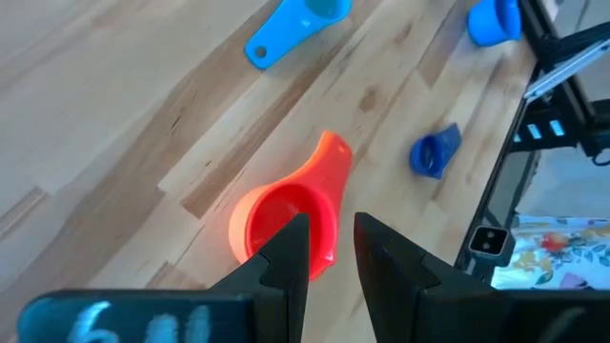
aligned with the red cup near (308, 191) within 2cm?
No.
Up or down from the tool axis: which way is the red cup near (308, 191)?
down
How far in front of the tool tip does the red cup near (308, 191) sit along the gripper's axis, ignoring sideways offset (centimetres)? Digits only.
13.4
